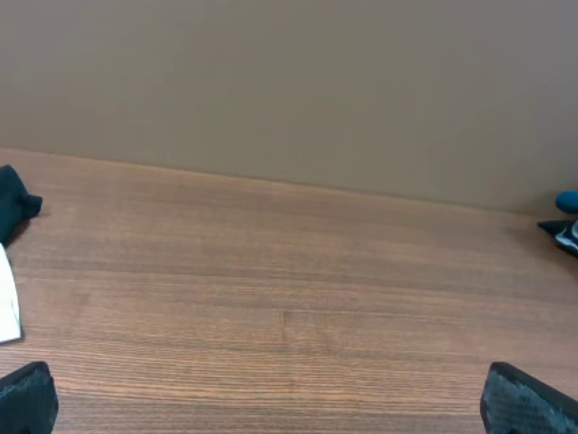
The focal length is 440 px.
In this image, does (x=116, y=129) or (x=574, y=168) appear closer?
(x=116, y=129)

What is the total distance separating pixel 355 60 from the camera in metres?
0.557

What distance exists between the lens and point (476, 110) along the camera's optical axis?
611 mm

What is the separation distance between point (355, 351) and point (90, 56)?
0.447 m

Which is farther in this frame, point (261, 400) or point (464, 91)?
point (464, 91)

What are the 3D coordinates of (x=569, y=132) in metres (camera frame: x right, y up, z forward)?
(0.401, 0.121, 0.646)

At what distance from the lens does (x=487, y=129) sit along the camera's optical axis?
24.72 inches

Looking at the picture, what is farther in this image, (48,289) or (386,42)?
(386,42)

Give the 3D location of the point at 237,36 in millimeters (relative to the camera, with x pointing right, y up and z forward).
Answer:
(-62, 214, 526)

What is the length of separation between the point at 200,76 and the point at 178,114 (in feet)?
0.188

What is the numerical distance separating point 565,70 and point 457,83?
0.474 feet

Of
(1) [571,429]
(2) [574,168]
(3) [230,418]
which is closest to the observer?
(1) [571,429]

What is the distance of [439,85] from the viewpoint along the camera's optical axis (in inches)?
23.06

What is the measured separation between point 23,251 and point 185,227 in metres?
0.156

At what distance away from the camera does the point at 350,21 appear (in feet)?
1.740

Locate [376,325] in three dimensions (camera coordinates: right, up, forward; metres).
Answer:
(0.077, -0.097, 0.395)

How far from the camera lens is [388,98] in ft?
1.930

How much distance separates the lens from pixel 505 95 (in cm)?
60.4

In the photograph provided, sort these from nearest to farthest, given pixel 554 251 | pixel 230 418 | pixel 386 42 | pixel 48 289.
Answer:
pixel 230 418, pixel 48 289, pixel 386 42, pixel 554 251

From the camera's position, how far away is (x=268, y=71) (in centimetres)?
55.2

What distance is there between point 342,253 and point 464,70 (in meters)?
0.296

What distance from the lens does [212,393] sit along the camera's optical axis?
11.59 inches

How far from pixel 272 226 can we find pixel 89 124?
0.275 meters
